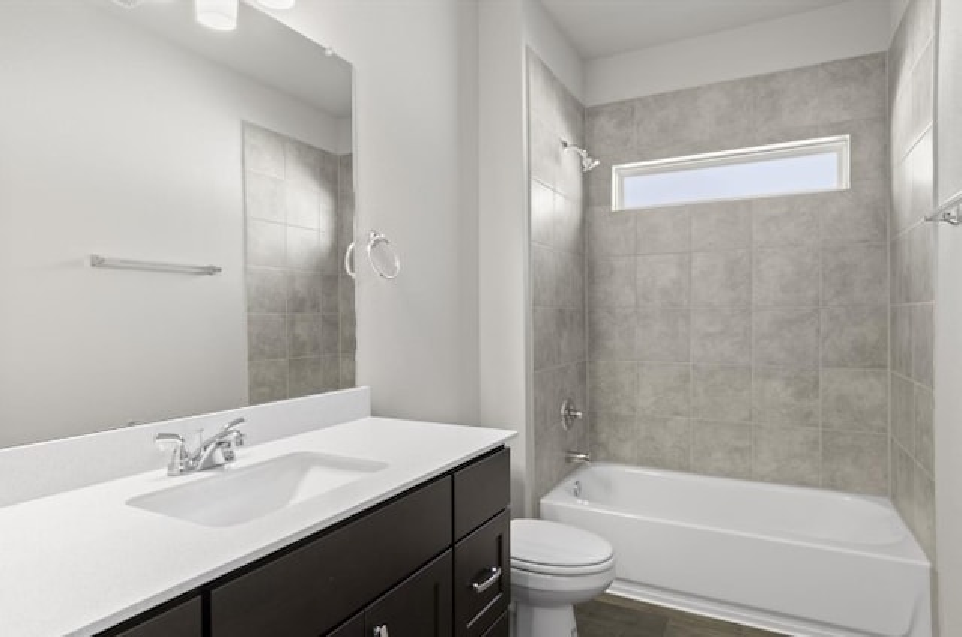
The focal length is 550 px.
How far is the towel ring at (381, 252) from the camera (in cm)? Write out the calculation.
Edge pixels: (369, 232), (394, 279)
Real size: about 18.8 cm
Size in pixels = sqrt((394 - 369)^2 + (279 - 232)^2) = 53 px
Depth = focal length * real size / size in pixels = 550 * 18.8 / 53 = 195.1 cm
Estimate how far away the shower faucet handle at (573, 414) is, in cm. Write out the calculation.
Edge pixels: (563, 400), (581, 419)
Real size: about 13.8 cm
Size in pixels = sqrt((581 - 563)^2 + (419 - 400)^2) = 26 px
Depth = focal length * real size / size in pixels = 550 * 13.8 / 26 = 291.9 cm
